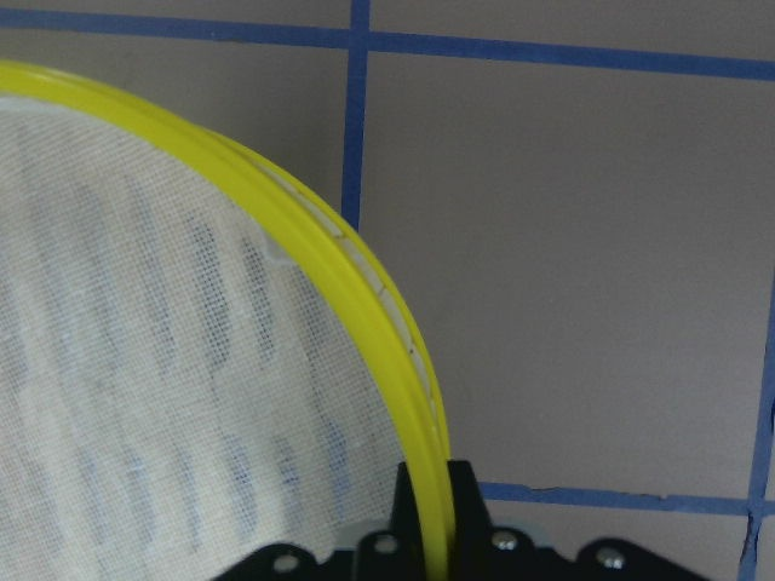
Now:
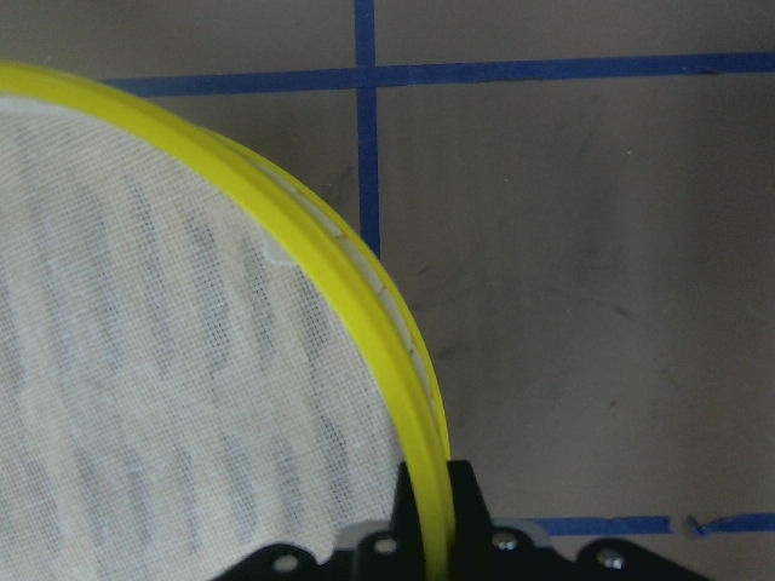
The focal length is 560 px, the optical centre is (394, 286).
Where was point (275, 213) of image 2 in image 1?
moved
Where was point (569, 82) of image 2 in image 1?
[102, 37]
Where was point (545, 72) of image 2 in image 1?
[80, 24]
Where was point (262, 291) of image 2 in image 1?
moved
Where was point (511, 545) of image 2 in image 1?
on the gripper
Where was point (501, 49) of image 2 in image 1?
out of view
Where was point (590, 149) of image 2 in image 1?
hidden
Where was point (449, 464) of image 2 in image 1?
on the gripper
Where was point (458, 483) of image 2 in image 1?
on the gripper
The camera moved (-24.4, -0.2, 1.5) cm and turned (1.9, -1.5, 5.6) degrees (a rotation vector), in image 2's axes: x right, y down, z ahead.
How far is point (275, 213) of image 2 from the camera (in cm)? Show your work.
Match in image 1: it moved, so can't triangulate
Depth by eye: about 12.1 cm
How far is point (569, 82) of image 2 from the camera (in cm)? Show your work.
Match in image 1: (102, 37)
Lens distortion: small
With the camera's turn undone = (102, 37) rotated by (-1.9, 1.5, -5.6) degrees = (103, 90)
Shift in x = 103 - 569 = -466 px
Pixels from centre = 103 - 394 = -291 px
Depth = (focal length * move right - pixels from centre * move ahead) / shift = (560 * (-24.4) - (-291) * 1.5) / (-466) = (-13664 - (-436.5)) / (-466) = -13227.5 / (-466) = 28.4 cm
